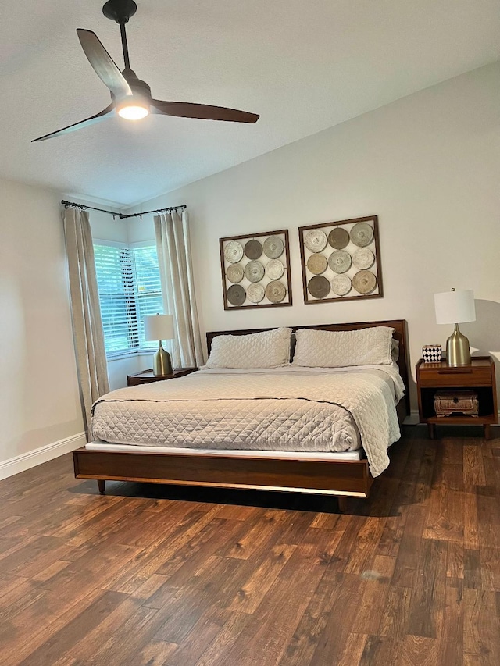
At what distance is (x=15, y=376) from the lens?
4.50m

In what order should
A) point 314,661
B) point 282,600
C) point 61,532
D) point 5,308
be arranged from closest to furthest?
point 314,661
point 282,600
point 61,532
point 5,308

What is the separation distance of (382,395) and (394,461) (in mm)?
647

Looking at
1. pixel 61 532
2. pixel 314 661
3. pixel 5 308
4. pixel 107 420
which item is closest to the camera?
pixel 314 661

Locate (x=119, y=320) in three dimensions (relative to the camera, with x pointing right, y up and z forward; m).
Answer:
(-1.46, 0.14, 5.98)

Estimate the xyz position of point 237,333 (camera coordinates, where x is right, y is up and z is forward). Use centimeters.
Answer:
(-14, 0, 556)

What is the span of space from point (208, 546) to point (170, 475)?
80 cm

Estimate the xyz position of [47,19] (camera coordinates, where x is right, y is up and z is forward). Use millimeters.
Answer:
(-1017, 1572, 2664)

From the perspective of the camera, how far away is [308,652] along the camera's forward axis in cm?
182

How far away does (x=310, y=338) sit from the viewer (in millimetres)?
4922

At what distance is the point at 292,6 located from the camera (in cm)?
302

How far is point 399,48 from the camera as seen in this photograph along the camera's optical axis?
376 centimetres

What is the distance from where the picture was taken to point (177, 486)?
3725 millimetres

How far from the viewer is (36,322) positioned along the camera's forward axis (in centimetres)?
476

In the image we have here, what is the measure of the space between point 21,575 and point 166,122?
10.6 feet

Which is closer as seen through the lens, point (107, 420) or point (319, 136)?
point (107, 420)

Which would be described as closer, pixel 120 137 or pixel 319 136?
pixel 120 137

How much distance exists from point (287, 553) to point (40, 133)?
329cm

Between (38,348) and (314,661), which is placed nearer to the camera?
(314,661)

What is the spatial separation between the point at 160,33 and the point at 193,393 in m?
2.21

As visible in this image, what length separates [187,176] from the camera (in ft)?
18.1

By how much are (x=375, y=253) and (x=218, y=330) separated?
1.84 metres

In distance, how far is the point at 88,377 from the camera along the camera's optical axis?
16.9 feet
